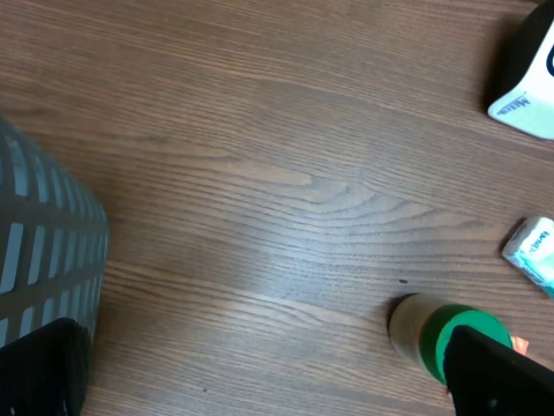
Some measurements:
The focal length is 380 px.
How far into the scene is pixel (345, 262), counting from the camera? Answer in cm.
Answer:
around 37.1 cm
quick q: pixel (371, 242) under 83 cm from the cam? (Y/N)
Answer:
Y
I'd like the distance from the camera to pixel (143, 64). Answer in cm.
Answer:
around 36.0 cm
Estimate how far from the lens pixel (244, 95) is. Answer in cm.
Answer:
around 37.2 cm
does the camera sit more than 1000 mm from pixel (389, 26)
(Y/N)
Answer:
N
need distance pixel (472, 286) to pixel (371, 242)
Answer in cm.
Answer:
around 11.7 cm
